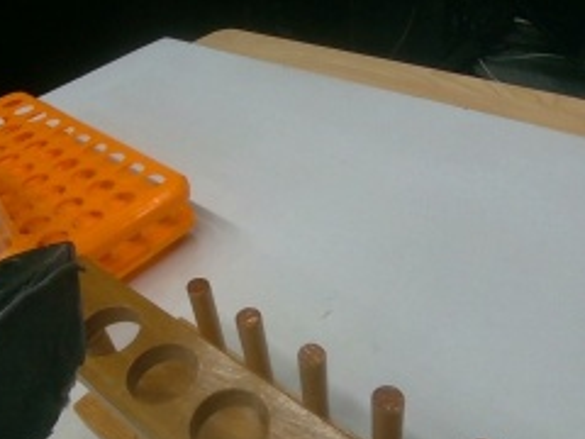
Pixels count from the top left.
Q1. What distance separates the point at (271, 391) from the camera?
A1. Around 15.4 cm.

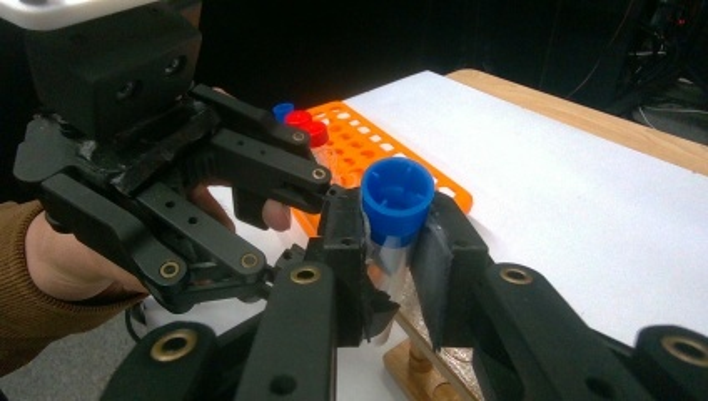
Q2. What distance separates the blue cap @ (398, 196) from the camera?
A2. Around 7.6 cm.

